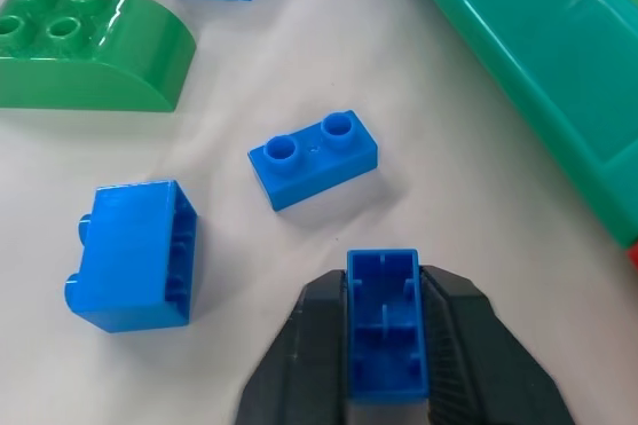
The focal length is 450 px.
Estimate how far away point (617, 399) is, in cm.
9.2
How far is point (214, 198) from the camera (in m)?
0.122
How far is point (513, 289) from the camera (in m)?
0.104
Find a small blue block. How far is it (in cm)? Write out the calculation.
Position in the image: (131, 285)
Endpoints: (125, 330), (136, 185)
Apparent size = √((136 - 125)² + (330 - 185)²) = 145 px
True size ≈ 3.3 cm
Distance from the camera = focal length · true size / apparent size = 450 · 3.3 / 145 = 10.2 cm
